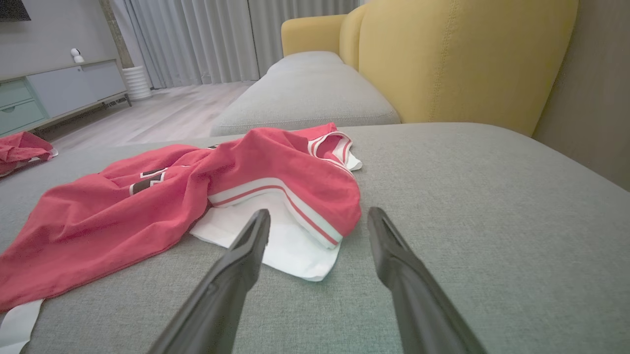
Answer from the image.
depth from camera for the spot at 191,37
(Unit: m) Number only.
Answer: 3.282
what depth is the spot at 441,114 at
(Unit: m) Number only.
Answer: 0.600
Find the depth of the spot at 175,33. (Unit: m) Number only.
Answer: 3.244
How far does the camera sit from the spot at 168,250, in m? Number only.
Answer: 0.219
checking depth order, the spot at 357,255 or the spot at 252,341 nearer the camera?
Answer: spot at 252,341
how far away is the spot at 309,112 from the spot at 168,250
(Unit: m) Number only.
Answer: 0.563
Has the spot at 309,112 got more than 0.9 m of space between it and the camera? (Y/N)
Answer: N.
